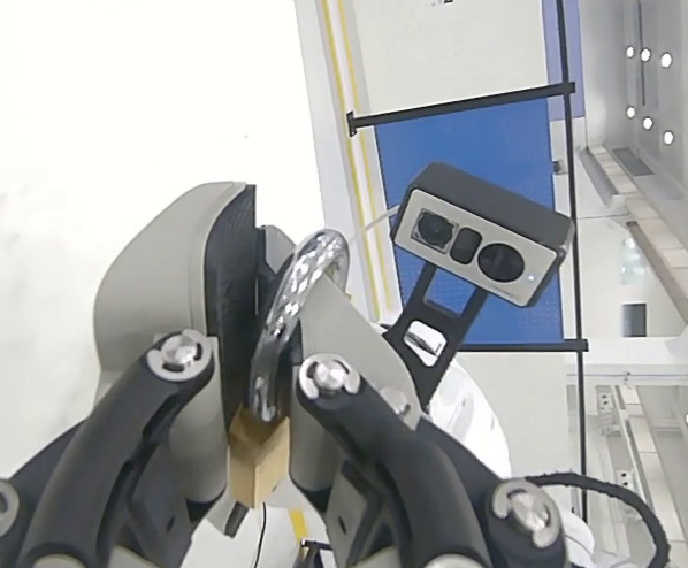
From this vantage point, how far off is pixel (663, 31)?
around 8.4 meters
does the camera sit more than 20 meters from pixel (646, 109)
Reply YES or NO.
NO
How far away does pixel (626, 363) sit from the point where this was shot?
around 7.7 meters
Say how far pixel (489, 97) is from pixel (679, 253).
around 6.6 meters
